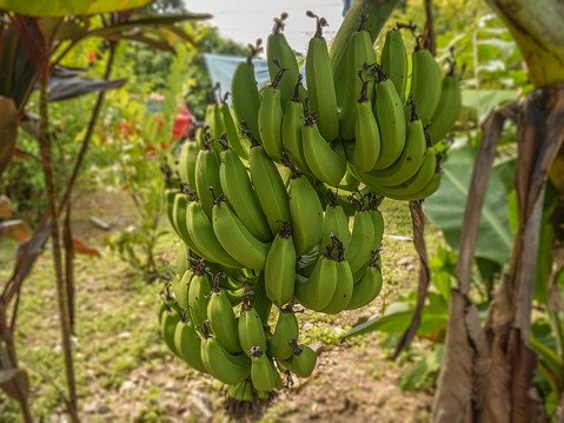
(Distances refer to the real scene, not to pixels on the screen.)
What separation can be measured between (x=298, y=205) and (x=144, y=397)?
1.55m

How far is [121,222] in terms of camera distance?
160 inches

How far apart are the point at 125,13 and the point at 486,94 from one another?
3.70ft

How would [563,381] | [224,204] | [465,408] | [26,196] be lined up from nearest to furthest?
[224,204] → [465,408] → [563,381] → [26,196]

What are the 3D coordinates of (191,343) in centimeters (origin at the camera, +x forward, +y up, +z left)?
(50, -11, 8)

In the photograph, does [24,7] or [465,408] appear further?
[465,408]

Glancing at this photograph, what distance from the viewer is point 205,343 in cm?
45

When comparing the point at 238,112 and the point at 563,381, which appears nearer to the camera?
the point at 238,112

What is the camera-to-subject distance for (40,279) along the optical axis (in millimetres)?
2863

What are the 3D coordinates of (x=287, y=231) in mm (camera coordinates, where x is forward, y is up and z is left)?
(427, -15, -4)

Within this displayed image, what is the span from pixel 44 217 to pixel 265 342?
3.07ft

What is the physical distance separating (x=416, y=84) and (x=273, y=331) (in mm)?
242

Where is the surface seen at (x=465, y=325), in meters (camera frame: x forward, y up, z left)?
(1.01, -0.20, -0.32)

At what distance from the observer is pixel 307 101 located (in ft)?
1.43

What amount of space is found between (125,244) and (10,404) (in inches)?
44.4

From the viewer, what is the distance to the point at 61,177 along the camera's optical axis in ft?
12.6

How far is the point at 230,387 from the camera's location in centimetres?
50

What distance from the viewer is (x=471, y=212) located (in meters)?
1.03

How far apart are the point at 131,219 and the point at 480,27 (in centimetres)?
267

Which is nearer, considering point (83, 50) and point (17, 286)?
point (17, 286)

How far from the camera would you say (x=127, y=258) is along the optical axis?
3104 millimetres

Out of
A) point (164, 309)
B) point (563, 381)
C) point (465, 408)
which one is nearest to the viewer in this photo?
point (164, 309)

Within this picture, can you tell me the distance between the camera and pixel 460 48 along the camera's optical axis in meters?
2.49
